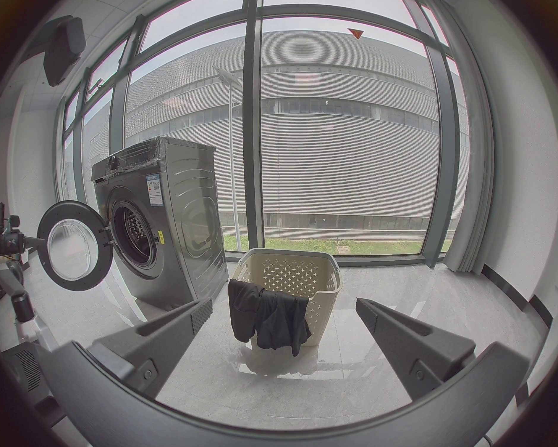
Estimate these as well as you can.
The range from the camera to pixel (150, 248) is 53.6 centimetres.
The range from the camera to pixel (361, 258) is 112.5 centimetres.
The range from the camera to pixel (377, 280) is 93.3 centimetres.
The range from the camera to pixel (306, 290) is 72.3 centimetres.
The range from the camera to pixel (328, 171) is 96.6 centimetres.
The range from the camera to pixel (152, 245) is 52.5 centimetres.
